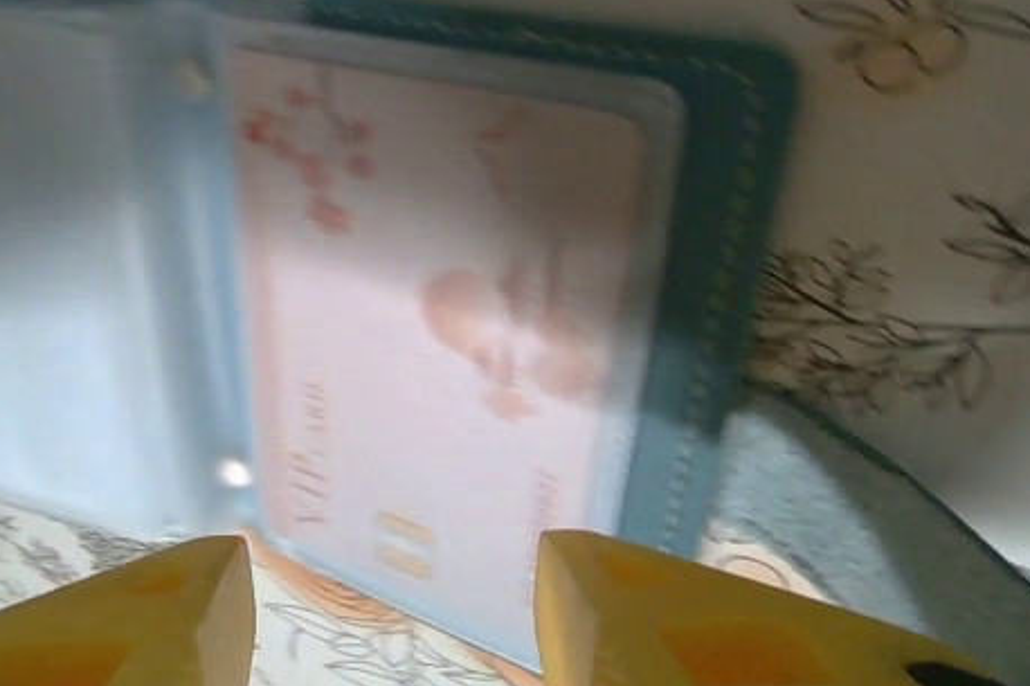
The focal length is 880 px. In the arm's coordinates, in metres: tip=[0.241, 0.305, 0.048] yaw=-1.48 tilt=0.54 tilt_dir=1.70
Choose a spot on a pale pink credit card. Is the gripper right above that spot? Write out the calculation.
Pale pink credit card: pixel (439, 232)
Where the gripper would land: (512, 415)
Gap right in the image ~ -0.011 m
Gap up in the image ~ 0.025 m
Image right, in the arm's axes = (cos(yaw), sin(yaw)) = (cos(-1.48), sin(-1.48)) = (0.091, -0.996)
Image up, in the arm's axes = (-sin(yaw), cos(yaw)) = (0.996, 0.091)
Move = gap right * image right + gap up * image up = -0.011 * (0.091, -0.996) + 0.025 * (0.996, 0.091) = (0.024, 0.013) m
Goal = tip + move = (0.241, 0.305) + (0.024, 0.013) = (0.265, 0.318) m
Distance to move = sqrt(0.024**2 + 0.013**2) = 0.027 m
Lined up (within 0.02 m)? 0.027 >= 0.02, so no
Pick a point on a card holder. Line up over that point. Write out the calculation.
Card holder: pixel (374, 282)
Where the gripper would land: (512, 415)
Gap right in the image ~ -0.020 m
Gap up in the image ~ 0.016 m
Image right, in the arm's axes = (cos(yaw), sin(yaw)) = (cos(-1.48), sin(-1.48)) = (0.091, -0.996)
Image up, in the arm's axes = (-sin(yaw), cos(yaw)) = (0.996, 0.091)
Move = gap right * image right + gap up * image up = -0.020 * (0.091, -0.996) + 0.016 * (0.996, 0.091) = (0.014, 0.021) m
Goal = tip + move = (0.241, 0.305) + (0.014, 0.021) = (0.255, 0.326) m
Distance to move = sqrt(0.014**2 + 0.021**2) = 0.025 m
Already lined up (within 0.02 m)? 0.025 >= 0.02, so no
